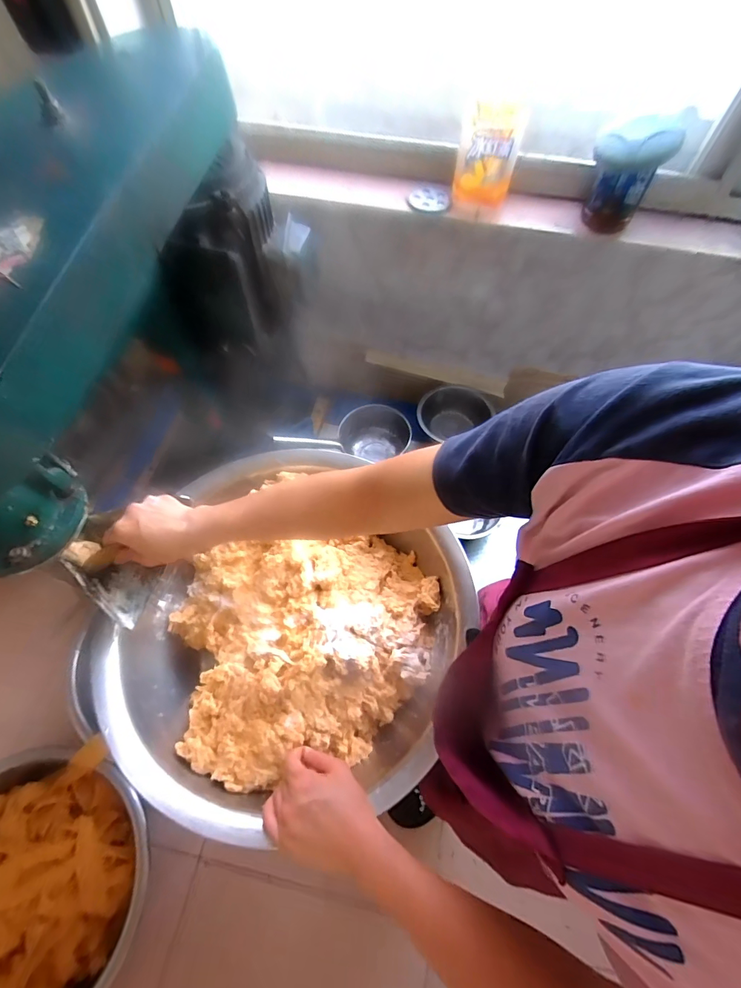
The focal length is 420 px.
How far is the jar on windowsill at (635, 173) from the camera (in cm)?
71.9
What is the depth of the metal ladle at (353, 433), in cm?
96.9
